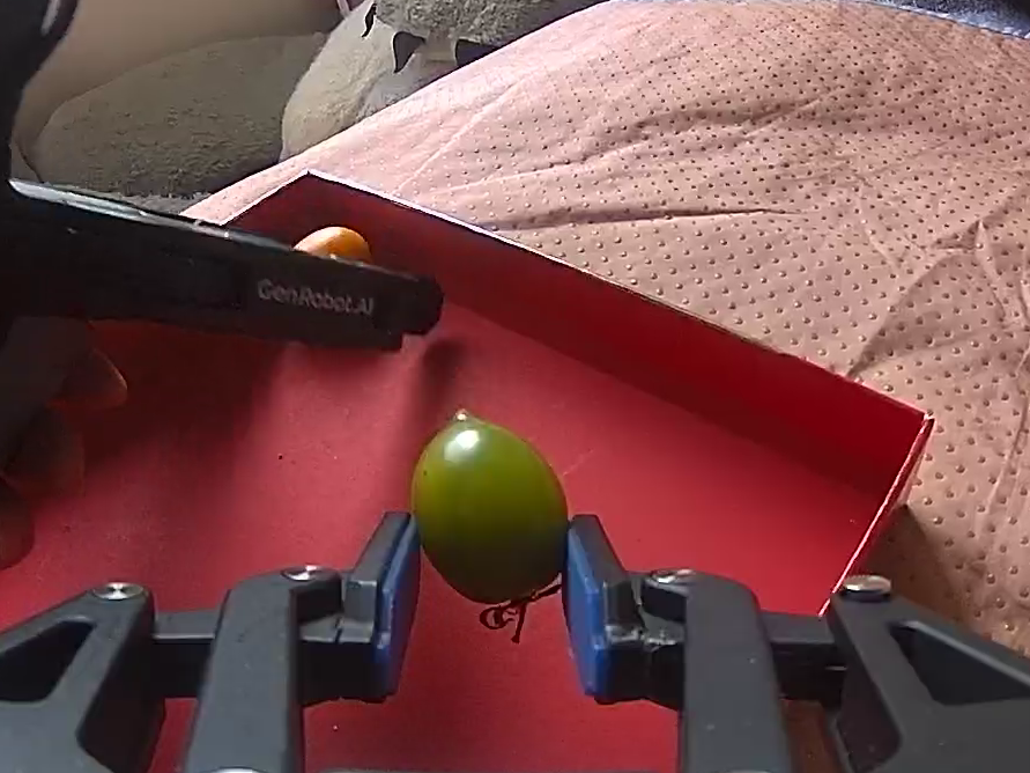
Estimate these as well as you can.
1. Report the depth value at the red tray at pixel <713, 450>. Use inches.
9 inches
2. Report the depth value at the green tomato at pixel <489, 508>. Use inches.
5 inches
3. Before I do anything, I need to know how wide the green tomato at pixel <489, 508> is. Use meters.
0.03 meters
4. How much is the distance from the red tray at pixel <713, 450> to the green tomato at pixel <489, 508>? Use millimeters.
115 millimeters
